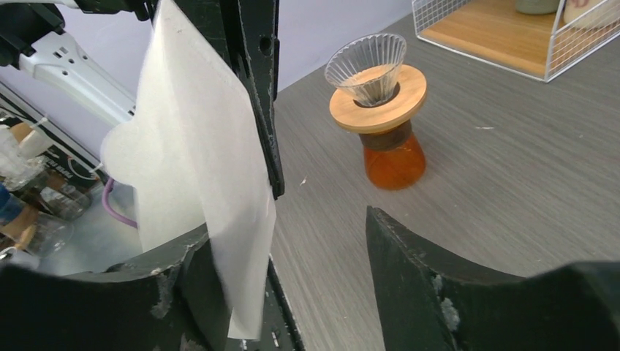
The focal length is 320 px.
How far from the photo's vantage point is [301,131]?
0.640 metres

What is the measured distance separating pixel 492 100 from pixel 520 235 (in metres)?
0.242

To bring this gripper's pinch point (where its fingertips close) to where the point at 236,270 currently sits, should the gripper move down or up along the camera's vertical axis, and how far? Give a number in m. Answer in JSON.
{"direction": "down", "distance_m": 0.019}

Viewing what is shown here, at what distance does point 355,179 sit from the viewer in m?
0.503

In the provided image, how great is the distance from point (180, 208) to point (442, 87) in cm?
55.4

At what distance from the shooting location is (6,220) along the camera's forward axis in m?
0.621

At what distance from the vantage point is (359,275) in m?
0.399

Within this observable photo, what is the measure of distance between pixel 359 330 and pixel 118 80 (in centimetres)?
70.1

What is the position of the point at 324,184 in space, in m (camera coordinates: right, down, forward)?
(0.020, 0.013, 0.523)

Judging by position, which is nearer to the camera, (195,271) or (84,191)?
(195,271)

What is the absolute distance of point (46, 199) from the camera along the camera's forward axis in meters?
0.727

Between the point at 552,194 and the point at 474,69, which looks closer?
the point at 552,194

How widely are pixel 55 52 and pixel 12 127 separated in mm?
381

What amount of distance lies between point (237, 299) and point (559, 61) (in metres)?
0.592

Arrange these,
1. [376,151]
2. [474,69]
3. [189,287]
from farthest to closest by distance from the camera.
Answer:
[474,69], [376,151], [189,287]

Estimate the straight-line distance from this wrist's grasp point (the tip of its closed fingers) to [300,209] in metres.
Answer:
0.358

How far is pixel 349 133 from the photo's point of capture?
0.580 metres

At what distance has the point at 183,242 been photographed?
0.095m

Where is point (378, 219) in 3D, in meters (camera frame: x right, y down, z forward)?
(0.025, 0.016, 0.120)

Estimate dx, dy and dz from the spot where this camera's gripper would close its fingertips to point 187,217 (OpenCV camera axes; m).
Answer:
(-0.046, -0.001, -0.025)

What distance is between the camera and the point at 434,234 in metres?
0.395

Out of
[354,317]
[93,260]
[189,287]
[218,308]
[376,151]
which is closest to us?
[189,287]

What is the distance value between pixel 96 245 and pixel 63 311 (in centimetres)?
73.9

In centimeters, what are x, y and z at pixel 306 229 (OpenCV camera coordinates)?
(-0.8, 8.0, 47.5)

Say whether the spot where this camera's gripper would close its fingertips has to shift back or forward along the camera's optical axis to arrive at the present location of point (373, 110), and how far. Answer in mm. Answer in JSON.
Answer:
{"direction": "forward", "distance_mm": 221}

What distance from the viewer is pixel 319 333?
1.215ft

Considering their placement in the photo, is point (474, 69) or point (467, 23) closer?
point (474, 69)
